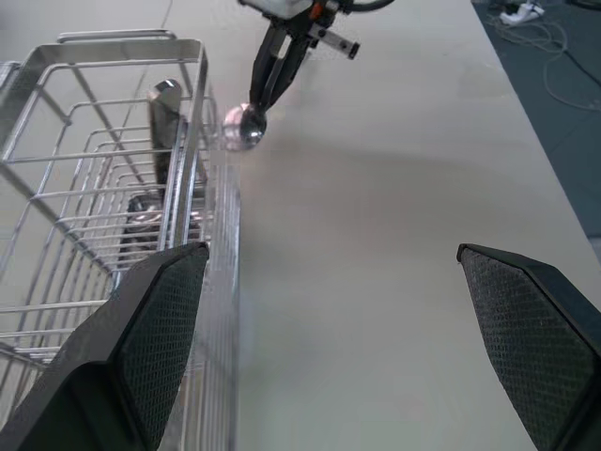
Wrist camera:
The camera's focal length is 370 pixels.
distance from camera to point (x=153, y=209)? No need to be exact.
25 cm
Depth of point (x=546, y=336) from the viewer? No need to be exact.
7 cm
Tell me if point (x=152, y=212) is nearer to the camera than 11 cm.
Nope
Please determine how far apart point (x=546, y=336) and point (x=153, y=209) are. No need to be exact.
24 cm
Point (x=85, y=259) — depth? No need to be exact.
23 cm
Q: distance between point (x=85, y=259) and point (x=152, y=212)? No need to be exact.
5 cm
